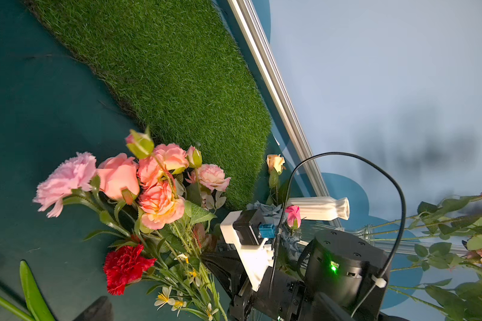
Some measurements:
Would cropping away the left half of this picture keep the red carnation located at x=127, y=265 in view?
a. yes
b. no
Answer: b
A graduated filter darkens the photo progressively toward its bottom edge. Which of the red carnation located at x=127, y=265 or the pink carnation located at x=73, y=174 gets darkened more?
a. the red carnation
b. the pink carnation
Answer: a
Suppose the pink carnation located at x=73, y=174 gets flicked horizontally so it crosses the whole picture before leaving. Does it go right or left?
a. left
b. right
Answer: b
